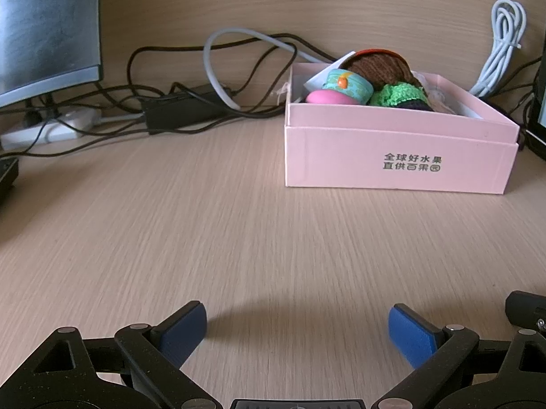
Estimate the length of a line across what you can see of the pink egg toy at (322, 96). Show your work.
Actual size ≈ 3.4 cm
Edges: (307, 96), (352, 97)
Size in the image = √((352 - 307)² + (97 - 96)²) = 45 px
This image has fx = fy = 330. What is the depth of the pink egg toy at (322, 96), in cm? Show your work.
Distance = focal length × actual size / size in the image = 330 × 3.4 / 45 = 24.9 cm
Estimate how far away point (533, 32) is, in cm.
33.8
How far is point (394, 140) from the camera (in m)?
0.233
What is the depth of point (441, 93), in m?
0.337
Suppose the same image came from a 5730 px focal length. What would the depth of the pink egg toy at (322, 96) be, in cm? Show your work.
Distance = focal length × actual size / size in the image = 5730 × 3.4 / 45 = 432.9 cm
